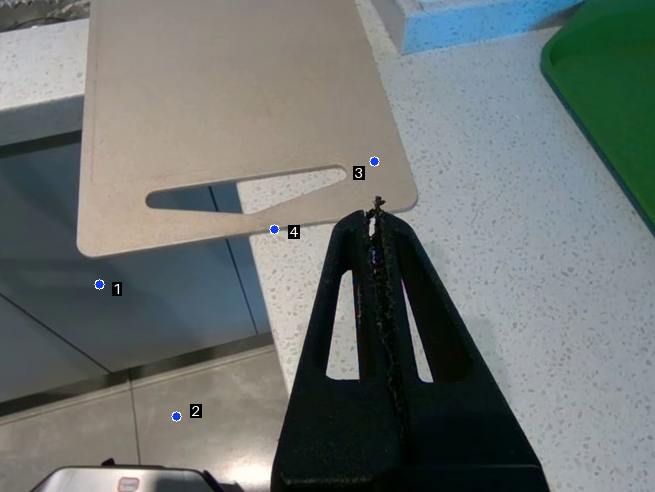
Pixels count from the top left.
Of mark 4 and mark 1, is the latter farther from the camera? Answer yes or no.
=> Yes
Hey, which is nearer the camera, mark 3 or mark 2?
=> Mark 3 is closer.
